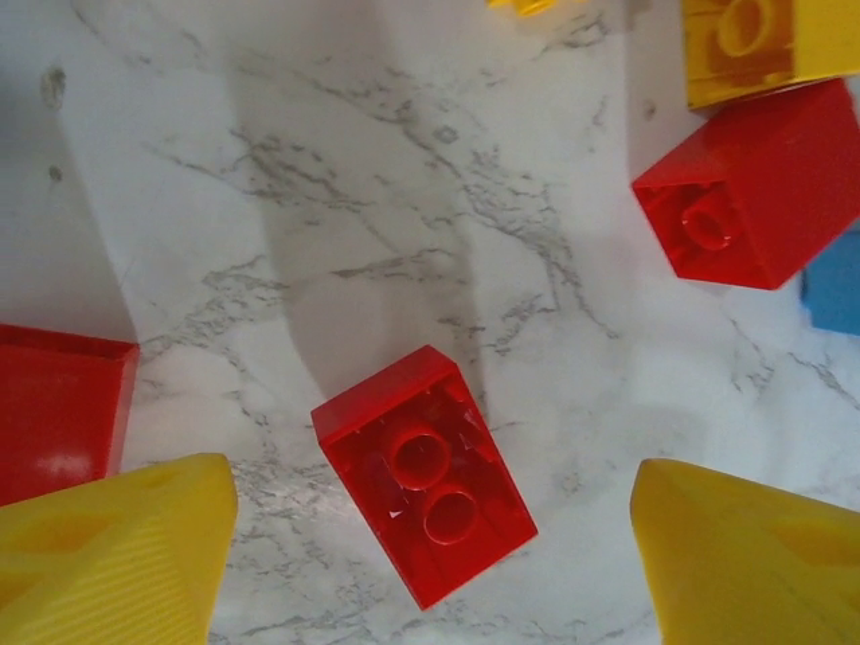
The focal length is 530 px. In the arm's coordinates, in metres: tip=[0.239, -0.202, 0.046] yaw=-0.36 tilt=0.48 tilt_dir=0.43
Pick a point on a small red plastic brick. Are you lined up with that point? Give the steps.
Small red plastic brick: at (423, 473)
Going straight down, the gripper lands at: (408, 450)
Error right in the image ≈ 0.003 m
Error up in the image ≈ -0.006 m
Image right, in the arm's axes = (cos(yaw), sin(yaw)) = (cos(-0.36), sin(-0.36)) = (0.936, -0.352)
Image up, in the arm's axes = (-sin(yaw), cos(yaw)) = (0.352, 0.936)
Move = error right × image right + error up × image up = 0.003 × (0.936, -0.352) + (-0.006) × (0.352, 0.936) = (0.001, -0.007) m
Target = tip + move = (0.239, -0.202) + (0.001, -0.007) = (0.240, -0.209) m
Length of the move = √(0.001² + (-0.007)²) = 0.007 m
Lined up (within 0.02 m)? 0.007 < 0.02, so yes
